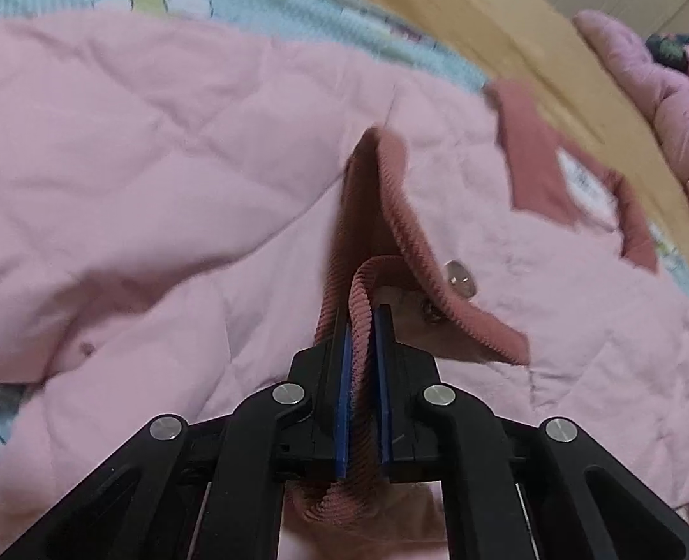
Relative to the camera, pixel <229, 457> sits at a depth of 6.3 centimeters.
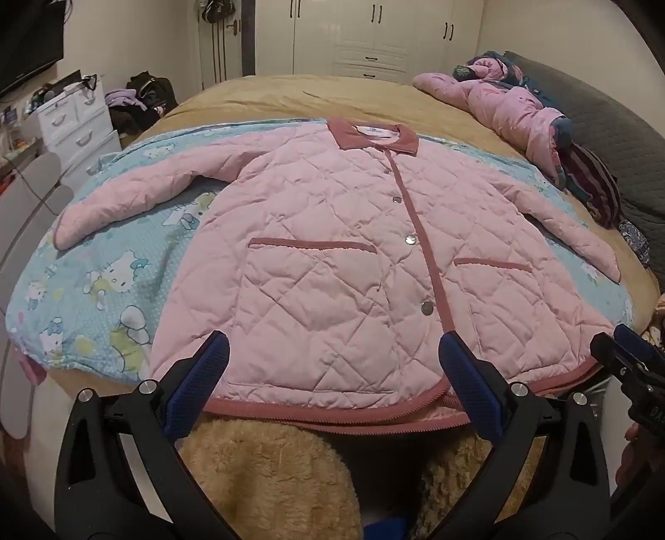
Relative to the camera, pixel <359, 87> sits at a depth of 117.6 centimeters.
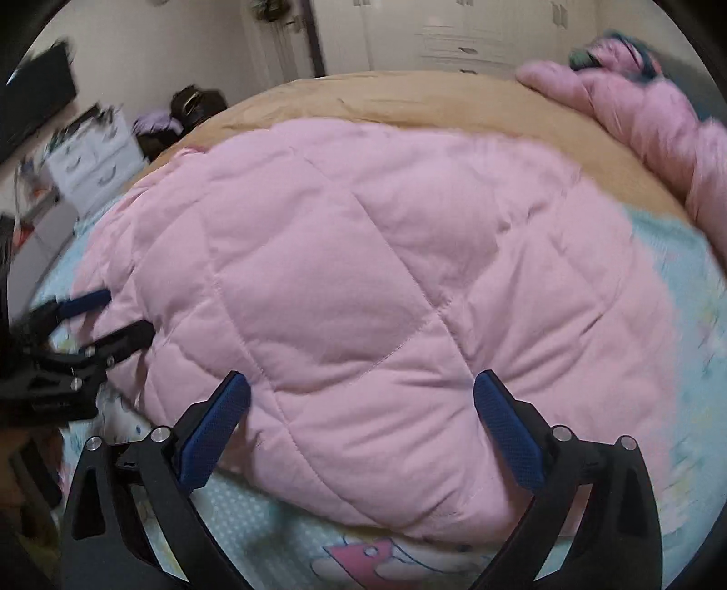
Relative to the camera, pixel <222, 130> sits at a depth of 65.8 centimeters.
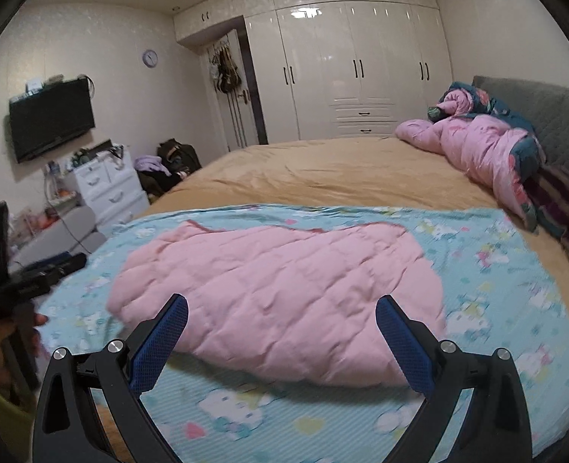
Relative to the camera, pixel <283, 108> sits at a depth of 246.3 centimeters.
